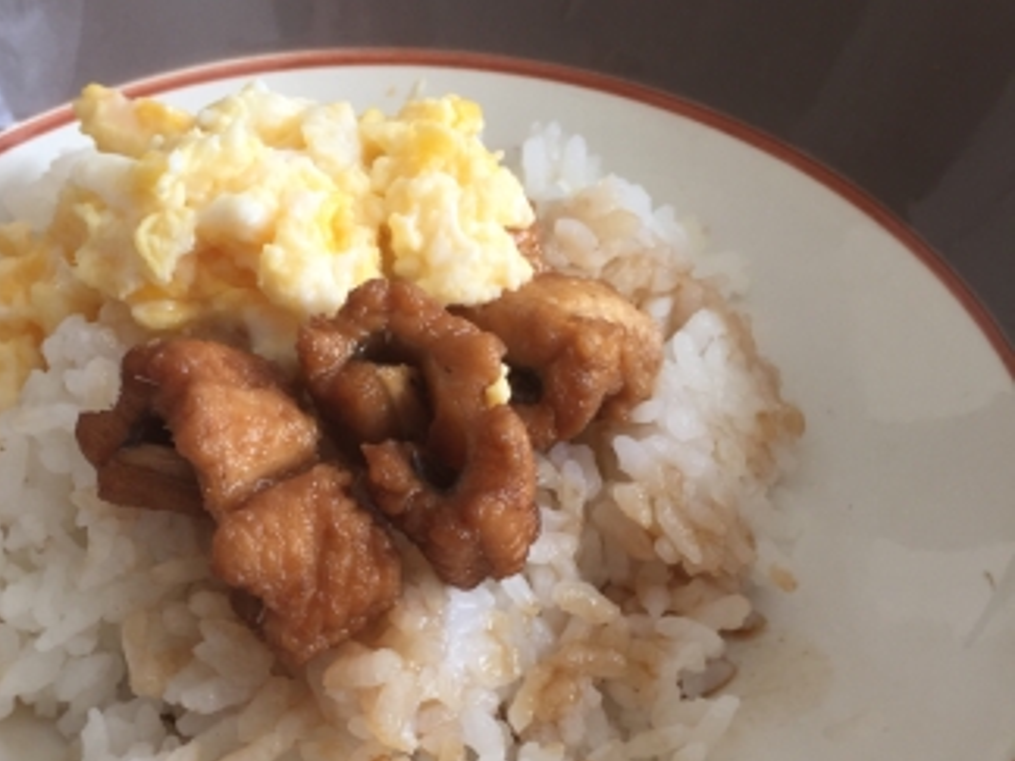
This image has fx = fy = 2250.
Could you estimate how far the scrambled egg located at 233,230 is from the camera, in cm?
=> Roughly 33.1 cm from the viewpoint.
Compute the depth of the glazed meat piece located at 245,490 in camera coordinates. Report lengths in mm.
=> Around 314 mm.
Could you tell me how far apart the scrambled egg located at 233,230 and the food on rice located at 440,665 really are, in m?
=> Looks like 0.071 m.
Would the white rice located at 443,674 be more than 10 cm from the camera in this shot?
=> yep
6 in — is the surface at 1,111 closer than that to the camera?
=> nope
